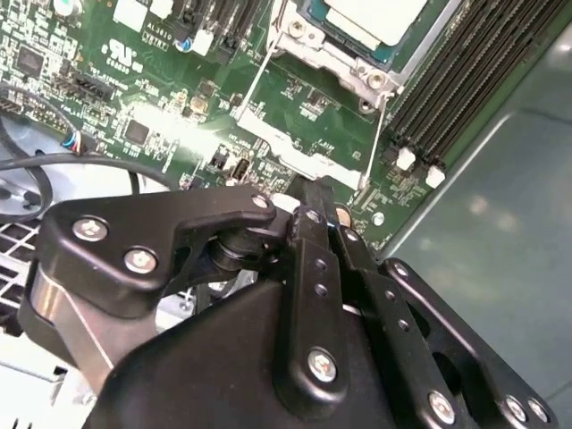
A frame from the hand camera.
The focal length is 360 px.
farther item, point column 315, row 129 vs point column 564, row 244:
Point column 315, row 129
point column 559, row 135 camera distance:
15.2 cm
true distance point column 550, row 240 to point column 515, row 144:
6.0 cm
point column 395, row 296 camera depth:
10.0 cm
